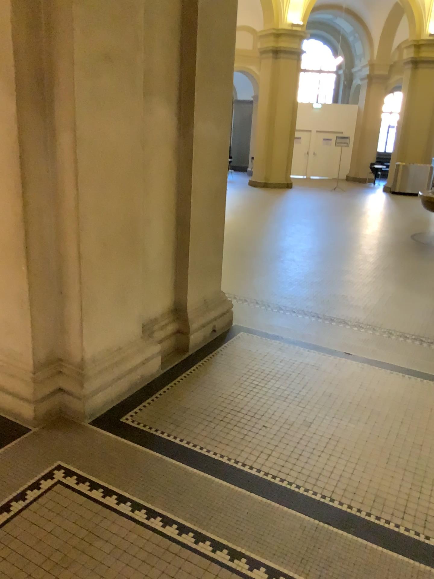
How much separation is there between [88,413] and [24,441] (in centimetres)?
36

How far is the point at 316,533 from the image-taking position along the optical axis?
196cm

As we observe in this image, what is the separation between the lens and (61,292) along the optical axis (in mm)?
2629

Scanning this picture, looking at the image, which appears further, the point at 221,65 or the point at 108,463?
the point at 221,65

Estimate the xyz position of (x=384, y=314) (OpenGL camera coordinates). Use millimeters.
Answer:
(1584, -294, -4512)

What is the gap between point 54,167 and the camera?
2447 mm

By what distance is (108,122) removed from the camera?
2.51m

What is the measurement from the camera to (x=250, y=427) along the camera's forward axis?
268cm

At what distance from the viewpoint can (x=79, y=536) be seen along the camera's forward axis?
1.90m

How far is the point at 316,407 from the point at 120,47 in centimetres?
230

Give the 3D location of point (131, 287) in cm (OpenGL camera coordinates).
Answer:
(-53, -3, -299)

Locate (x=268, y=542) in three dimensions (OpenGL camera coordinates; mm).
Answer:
(211, -1033, -1907)

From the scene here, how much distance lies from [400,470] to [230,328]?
1.91m

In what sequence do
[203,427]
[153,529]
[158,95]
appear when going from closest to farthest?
[153,529], [203,427], [158,95]

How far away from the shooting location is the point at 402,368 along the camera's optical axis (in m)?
3.48

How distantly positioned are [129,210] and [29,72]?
879mm

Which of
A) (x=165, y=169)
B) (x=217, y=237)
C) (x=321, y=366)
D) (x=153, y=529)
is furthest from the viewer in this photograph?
(x=217, y=237)

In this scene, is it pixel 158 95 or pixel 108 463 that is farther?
pixel 158 95

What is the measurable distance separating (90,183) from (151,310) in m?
1.08

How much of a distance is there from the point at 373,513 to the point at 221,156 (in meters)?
2.56

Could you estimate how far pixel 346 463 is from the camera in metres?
2.40

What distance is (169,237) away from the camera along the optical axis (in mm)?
3357

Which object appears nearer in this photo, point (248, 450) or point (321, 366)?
point (248, 450)
